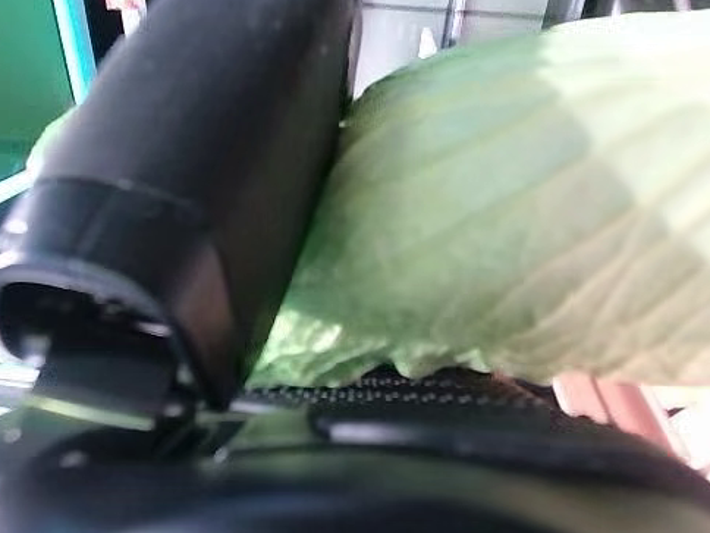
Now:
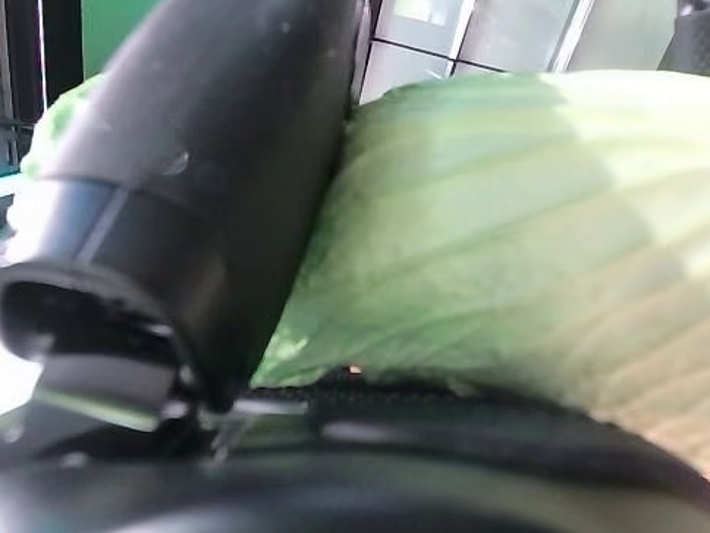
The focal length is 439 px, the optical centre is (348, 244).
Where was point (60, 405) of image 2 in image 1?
moved
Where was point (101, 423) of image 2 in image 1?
moved
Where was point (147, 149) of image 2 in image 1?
moved
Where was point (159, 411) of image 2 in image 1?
moved
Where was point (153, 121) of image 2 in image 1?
moved
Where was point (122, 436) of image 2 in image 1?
on the gripper
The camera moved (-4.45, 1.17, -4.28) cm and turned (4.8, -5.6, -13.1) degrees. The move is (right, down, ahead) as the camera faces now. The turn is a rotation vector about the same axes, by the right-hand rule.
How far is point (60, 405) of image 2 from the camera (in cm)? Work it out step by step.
Match in image 1: it moved, so can't triangulate
Estimated depth: about 5.2 cm
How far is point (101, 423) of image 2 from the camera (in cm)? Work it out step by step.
Match in image 1: it moved, so can't triangulate
Estimated depth: about 5.2 cm
